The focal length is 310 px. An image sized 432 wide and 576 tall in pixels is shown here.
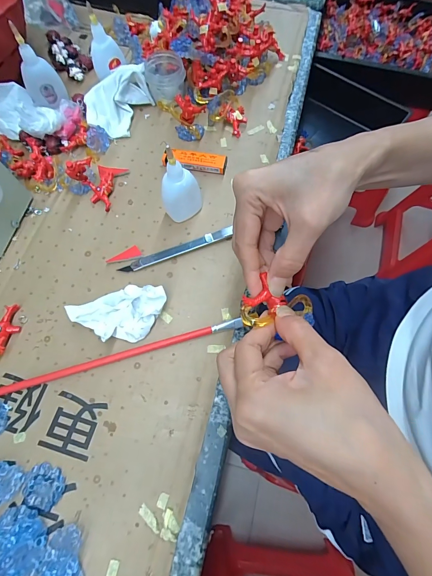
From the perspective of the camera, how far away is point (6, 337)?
318 millimetres

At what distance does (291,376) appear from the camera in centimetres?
18.4

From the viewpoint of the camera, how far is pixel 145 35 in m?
0.479

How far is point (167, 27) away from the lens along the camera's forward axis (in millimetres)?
456

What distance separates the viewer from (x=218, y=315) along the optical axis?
1.081ft

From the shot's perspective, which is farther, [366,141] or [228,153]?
[228,153]

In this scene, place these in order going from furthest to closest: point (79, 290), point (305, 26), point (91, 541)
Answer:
point (305, 26) > point (79, 290) > point (91, 541)

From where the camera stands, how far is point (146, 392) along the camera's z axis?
30.4cm

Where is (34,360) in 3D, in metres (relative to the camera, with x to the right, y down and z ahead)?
(-0.183, 0.072, 0.318)

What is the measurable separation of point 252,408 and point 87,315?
22.0cm

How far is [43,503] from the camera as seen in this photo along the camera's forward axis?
27.6 centimetres

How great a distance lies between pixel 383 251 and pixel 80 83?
0.979 metres

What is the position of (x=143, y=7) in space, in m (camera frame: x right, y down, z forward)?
(-0.130, -0.504, 0.523)

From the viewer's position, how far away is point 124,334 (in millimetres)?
318

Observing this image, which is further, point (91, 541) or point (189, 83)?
point (189, 83)

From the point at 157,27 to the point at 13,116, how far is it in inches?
10.52

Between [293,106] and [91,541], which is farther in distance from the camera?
[293,106]

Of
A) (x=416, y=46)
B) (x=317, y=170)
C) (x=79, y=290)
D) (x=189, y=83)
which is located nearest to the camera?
(x=317, y=170)

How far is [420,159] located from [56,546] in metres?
0.431

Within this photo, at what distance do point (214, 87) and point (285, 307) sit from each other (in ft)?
1.104

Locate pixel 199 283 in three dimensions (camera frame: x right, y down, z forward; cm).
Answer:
(-1.9, -0.6, 34.1)

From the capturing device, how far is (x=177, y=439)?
0.293 meters

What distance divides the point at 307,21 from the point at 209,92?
268mm
